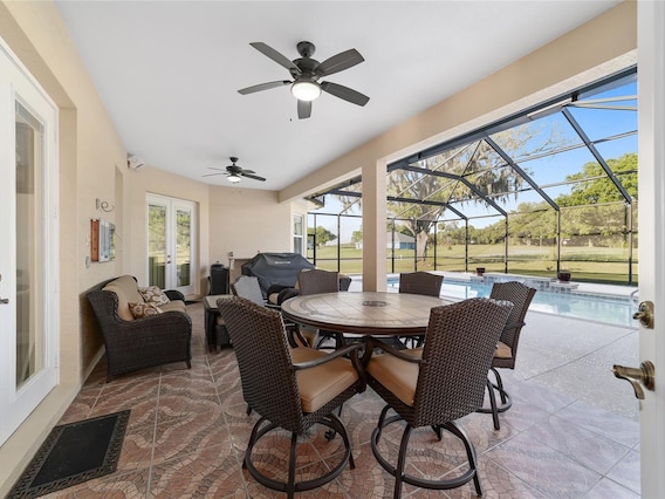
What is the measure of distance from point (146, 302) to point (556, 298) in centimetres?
871

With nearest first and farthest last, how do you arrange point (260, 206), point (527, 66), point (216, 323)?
1. point (527, 66)
2. point (216, 323)
3. point (260, 206)

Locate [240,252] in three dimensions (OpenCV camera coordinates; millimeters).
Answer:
(-2524, 82, 8054)

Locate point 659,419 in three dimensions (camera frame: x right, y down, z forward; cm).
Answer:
(81, 42, 68)

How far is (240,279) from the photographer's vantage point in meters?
3.47

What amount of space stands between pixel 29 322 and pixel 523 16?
4.19 m

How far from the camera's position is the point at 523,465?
1.64m

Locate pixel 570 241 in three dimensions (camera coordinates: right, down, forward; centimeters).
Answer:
(687, -22, 805)

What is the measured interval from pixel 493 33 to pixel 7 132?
3375 mm

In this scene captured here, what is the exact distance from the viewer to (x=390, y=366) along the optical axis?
174 centimetres

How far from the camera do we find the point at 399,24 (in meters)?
2.11

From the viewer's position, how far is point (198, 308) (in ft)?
19.3

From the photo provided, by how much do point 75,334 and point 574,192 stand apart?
32.2 feet

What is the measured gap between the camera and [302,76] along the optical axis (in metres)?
2.31

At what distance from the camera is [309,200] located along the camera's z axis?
9.30 metres

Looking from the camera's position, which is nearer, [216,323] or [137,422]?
[137,422]

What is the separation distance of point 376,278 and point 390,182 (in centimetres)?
417

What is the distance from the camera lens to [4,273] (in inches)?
69.4

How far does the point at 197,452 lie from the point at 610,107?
582 cm

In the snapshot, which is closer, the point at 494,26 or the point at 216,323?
the point at 494,26

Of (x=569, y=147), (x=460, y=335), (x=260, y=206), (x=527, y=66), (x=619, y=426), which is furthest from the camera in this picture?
(x=260, y=206)

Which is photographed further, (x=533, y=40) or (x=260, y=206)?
(x=260, y=206)

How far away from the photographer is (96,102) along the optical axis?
316cm
